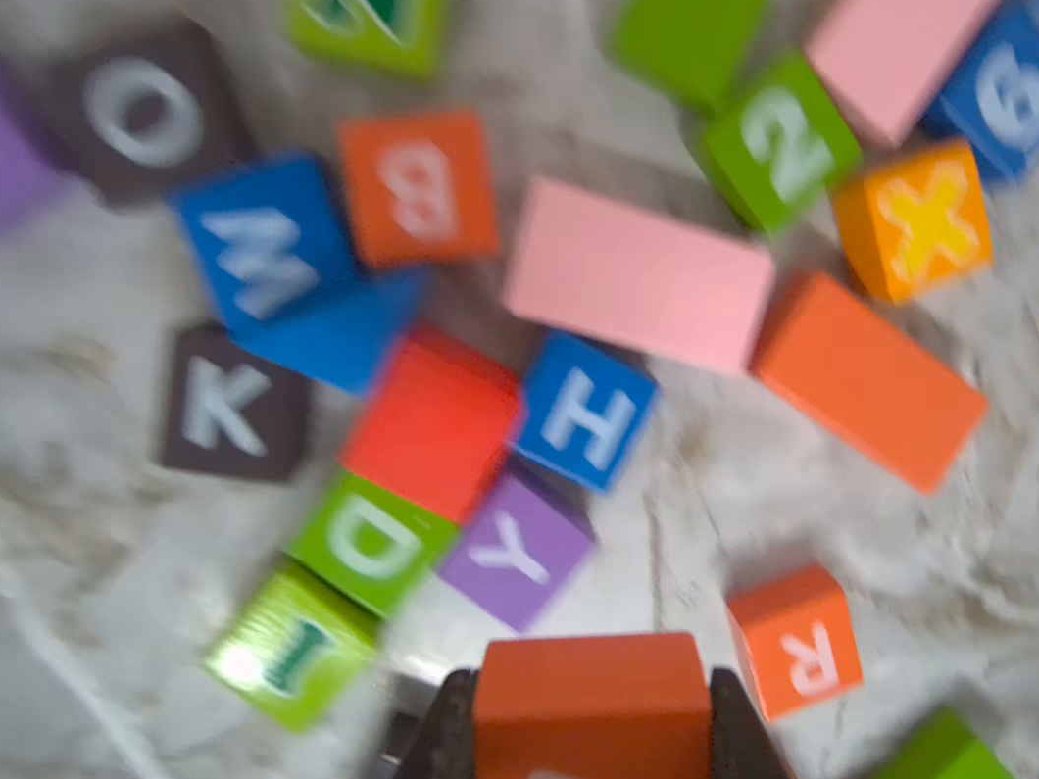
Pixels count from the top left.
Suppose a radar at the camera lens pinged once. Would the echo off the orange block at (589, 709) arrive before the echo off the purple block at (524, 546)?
yes

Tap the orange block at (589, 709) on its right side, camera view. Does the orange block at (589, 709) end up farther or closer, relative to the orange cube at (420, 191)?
closer

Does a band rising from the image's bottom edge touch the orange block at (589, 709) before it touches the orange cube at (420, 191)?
yes

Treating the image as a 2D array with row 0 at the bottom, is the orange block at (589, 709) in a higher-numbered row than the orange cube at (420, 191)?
no

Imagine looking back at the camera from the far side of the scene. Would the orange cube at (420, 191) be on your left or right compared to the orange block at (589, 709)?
right

